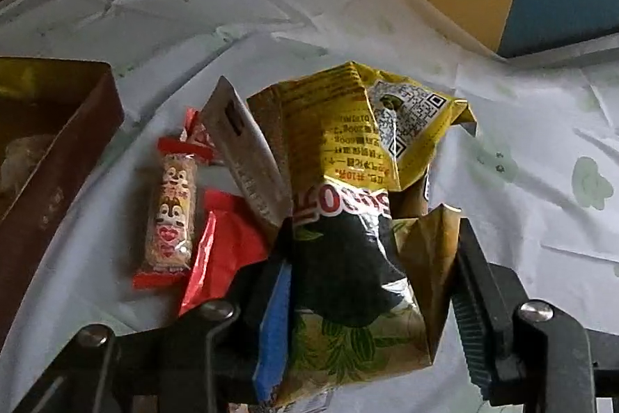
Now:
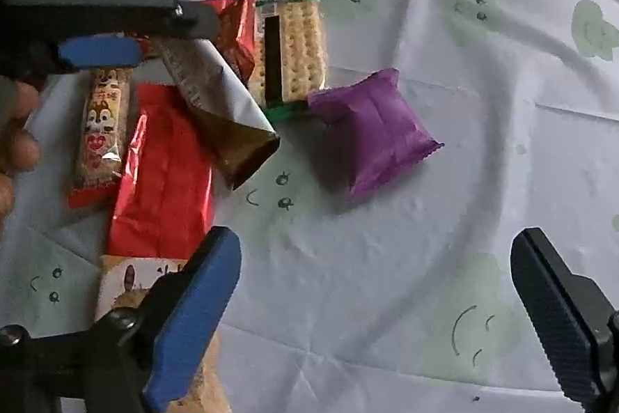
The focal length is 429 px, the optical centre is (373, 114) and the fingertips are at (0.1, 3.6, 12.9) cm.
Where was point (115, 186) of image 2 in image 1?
[185, 277]
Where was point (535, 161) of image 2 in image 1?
[539, 289]
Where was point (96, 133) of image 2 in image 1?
[168, 226]
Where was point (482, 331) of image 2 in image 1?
out of view
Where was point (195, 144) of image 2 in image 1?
[261, 251]
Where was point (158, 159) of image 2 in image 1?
[226, 260]
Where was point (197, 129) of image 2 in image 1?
[264, 238]
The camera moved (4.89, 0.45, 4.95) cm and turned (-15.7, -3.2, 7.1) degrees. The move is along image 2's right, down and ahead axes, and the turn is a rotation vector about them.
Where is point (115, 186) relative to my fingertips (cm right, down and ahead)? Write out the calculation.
In image 1: (185, 277)
Lens distortion: too large to triangulate
Depth: about 20.1 cm
Right of the camera: about -14.1 cm
Down from the camera: about 3.9 cm
Offset = (right, down, depth) - fingertips = (-14.1, 3.9, 20.1) - (0.1, 3.6, 12.9) = (-14.2, 0.3, 7.2) cm
If I closed now, would that point be between the fingertips? no
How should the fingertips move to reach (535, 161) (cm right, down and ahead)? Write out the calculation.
In image 1: (539, 289)
Lens distortion: too large to triangulate
Depth: about 22.9 cm
Right of the camera: about 9.1 cm
Down from the camera: about 2.7 cm
Offset = (right, down, depth) - fingertips = (9.1, 2.7, 22.9) - (0.1, 3.6, 12.9) = (9.0, -0.9, 10.0) cm
If I closed now, would that point be between the fingertips? no
